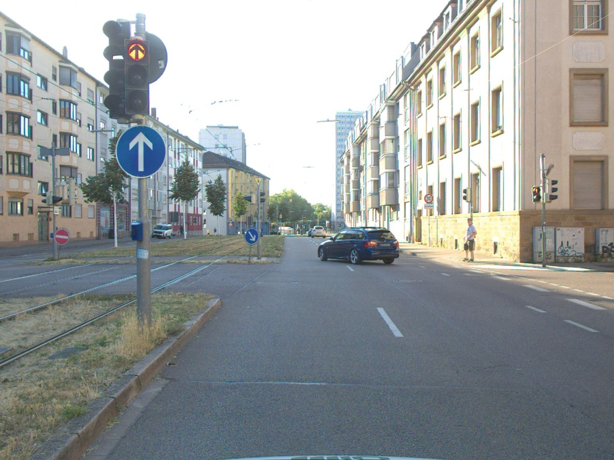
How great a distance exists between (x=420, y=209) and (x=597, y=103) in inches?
798

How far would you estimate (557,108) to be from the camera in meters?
25.1

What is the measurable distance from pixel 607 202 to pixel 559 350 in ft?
65.0

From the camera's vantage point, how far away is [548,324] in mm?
9732

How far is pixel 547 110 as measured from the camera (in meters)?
25.1

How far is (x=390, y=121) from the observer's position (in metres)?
53.7

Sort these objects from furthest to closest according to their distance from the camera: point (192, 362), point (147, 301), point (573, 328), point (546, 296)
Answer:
1. point (546, 296)
2. point (147, 301)
3. point (573, 328)
4. point (192, 362)

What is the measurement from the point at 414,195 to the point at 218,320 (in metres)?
37.3

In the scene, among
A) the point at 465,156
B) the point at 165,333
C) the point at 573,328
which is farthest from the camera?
the point at 465,156

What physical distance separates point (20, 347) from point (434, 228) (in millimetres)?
34232

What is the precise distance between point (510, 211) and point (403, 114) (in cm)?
2490

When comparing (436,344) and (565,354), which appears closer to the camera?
(565,354)

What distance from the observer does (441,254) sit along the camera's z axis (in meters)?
30.9

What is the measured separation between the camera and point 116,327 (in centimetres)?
850

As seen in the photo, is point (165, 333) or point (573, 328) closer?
point (165, 333)

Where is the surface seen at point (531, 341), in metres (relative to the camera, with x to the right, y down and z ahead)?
(3.02, 1.43, 8.33)

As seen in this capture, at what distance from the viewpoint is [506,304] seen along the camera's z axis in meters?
12.1

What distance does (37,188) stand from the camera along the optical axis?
49.7 m

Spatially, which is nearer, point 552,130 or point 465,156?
point 552,130

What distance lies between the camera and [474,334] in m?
8.83

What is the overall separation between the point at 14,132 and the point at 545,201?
37676 mm

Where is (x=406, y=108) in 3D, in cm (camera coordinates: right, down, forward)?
(783, -916, 4894)

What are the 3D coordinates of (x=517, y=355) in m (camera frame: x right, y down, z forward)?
(2.52, 1.44, 7.43)
